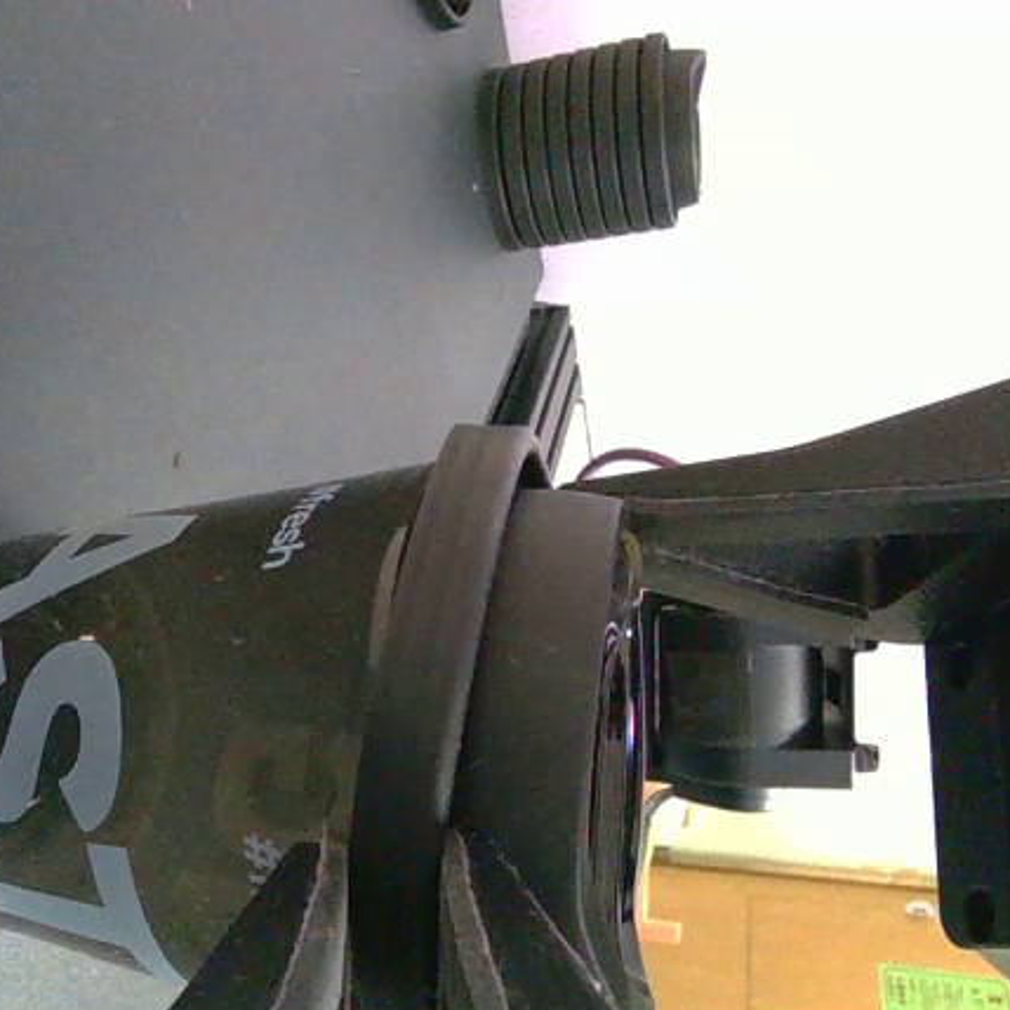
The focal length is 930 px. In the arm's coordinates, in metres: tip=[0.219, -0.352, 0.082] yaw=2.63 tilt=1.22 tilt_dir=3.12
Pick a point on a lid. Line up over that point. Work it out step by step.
Lid: pixel (533, 778)
Going straight down, the gripper lands at: (373, 888)
Gap right in the picture ≈ 0.003 m
Gap up in the picture ≈ 0.012 m
Picture right, in the arm's axes = (cos(yaw), sin(yaw)) = (cos(2.63), sin(2.63)) = (-0.872, 0.490)
Picture up, in the arm's axes = (-sin(yaw), cos(yaw)) = (-0.490, -0.872)
Move = gap right * picture right + gap up * picture up = 0.003 * (-0.872, 0.490) + 0.012 * (-0.490, -0.872) = (-0.008, -0.009) m
Goal = tip + move = (0.219, -0.352) + (-0.008, -0.009) = (0.211, -0.361) m
Distance to move = sqrt((-0.008)^2 + (-0.009)^2) = 0.012 m
Lined up to begin with (within 0.02 m)? 0.012 < 0.02, so yes
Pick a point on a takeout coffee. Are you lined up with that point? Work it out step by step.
Takeout coffee: pixel (135, 733)
Going straight down, the gripper lands at: (373, 888)
Gap right in the picture ≈ 0.004 m
Gap up in the picture ≈ 0.014 m
Picture right, in the arm's axes = (cos(yaw), sin(yaw)) = (cos(2.63), sin(2.63)) = (-0.872, 0.490)
Picture up, in the arm's axes = (-sin(yaw), cos(yaw)) = (-0.490, -0.872)
Move = gap right * picture right + gap up * picture up = 0.004 * (-0.872, 0.490) + 0.014 * (-0.490, -0.872) = (-0.010, -0.010) m
Goal = tip + move = (0.219, -0.352) + (-0.010, -0.010) = (0.209, -0.362) m
Distance to move = sqrt((-0.010)^2 + (-0.010)^2) = 0.014 m
Lined up (within 0.02 m)? 0.014 < 0.02, so yes
